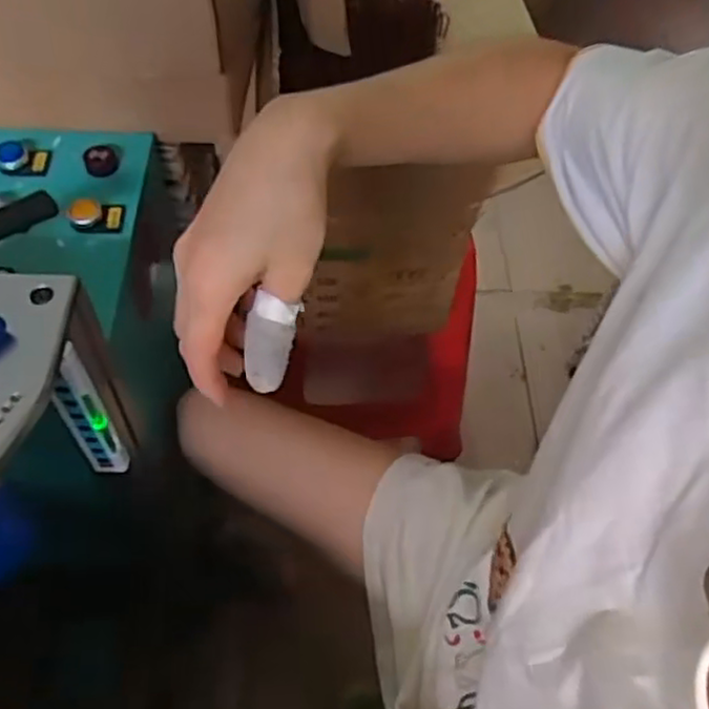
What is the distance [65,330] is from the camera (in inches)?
18.61

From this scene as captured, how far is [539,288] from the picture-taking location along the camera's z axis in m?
1.540

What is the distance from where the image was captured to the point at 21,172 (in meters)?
0.651

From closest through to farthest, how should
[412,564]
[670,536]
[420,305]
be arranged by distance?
[670,536]
[412,564]
[420,305]

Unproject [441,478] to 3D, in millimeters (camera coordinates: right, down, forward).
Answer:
(79, 110, 658)

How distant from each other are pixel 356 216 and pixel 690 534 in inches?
19.02

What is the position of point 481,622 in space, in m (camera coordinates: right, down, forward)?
(0.090, 0.188, 0.520)

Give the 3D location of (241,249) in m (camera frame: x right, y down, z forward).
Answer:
(-0.054, -0.051, 0.341)

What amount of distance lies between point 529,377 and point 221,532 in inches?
25.57

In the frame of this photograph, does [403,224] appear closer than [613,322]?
No

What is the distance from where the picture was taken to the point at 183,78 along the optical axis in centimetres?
63.8

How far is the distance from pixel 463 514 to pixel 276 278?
349mm

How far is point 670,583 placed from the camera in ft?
0.862

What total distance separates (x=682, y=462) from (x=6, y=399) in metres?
0.366

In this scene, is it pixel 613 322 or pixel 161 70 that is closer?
pixel 613 322

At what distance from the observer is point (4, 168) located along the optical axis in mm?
650

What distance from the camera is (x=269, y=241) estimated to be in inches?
13.57

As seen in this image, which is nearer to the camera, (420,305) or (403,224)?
(403,224)

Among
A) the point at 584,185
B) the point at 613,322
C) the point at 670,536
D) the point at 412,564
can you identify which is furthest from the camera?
the point at 412,564

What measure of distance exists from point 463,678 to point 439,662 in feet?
0.091

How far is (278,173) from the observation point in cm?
34.0

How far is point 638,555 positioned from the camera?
290 millimetres

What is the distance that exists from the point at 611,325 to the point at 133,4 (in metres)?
0.474
